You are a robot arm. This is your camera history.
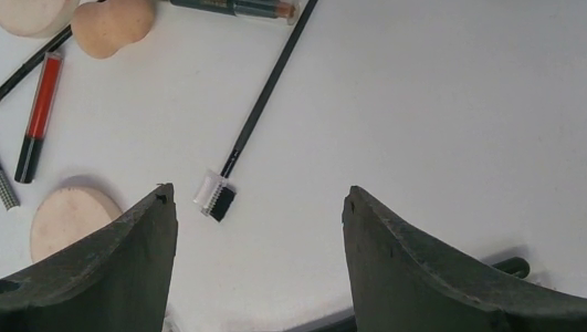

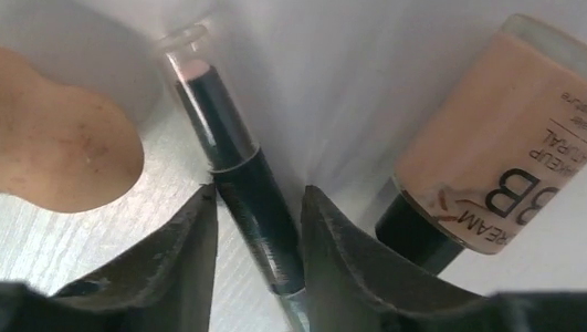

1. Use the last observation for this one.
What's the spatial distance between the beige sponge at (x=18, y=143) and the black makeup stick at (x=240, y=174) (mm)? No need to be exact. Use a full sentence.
The real-world distance between the beige sponge at (x=18, y=143) and the black makeup stick at (x=240, y=174) is approximately 58 mm.
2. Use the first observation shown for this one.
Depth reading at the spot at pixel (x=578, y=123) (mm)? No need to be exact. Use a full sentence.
The spot at pixel (x=578, y=123) lies at roughly 240 mm from the camera.
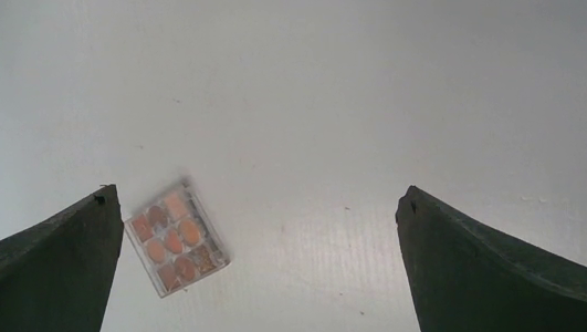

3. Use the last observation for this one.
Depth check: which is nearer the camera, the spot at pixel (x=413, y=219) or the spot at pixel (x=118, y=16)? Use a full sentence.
Comparing the spot at pixel (x=413, y=219) with the spot at pixel (x=118, y=16), the nearer to the camera is the spot at pixel (x=413, y=219).
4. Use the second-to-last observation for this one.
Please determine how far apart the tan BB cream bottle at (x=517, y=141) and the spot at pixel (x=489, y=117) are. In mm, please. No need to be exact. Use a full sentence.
Measured point to point, the tan BB cream bottle at (x=517, y=141) and the spot at pixel (x=489, y=117) are 8 mm apart.
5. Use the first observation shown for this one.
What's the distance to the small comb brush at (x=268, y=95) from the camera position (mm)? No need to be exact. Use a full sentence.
From the lens, the small comb brush at (x=268, y=95) is about 292 mm away.
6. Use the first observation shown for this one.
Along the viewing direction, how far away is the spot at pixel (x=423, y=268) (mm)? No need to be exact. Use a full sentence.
By my estimate, the spot at pixel (x=423, y=268) is 88 mm from the camera.
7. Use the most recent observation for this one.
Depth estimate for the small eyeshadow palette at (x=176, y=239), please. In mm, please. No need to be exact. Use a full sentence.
The estimated depth of the small eyeshadow palette at (x=176, y=239) from the camera is 344 mm.
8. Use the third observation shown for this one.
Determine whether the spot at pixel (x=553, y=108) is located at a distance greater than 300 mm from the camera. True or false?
False.
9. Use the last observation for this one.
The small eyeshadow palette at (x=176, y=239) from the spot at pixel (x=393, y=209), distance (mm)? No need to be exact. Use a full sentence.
distance from the small eyeshadow palette at (x=176, y=239) to the spot at pixel (x=393, y=209) is roughly 163 mm
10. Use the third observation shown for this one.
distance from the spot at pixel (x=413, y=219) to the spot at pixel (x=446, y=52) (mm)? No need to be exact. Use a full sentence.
The spot at pixel (x=413, y=219) and the spot at pixel (x=446, y=52) sit about 127 mm from each other.
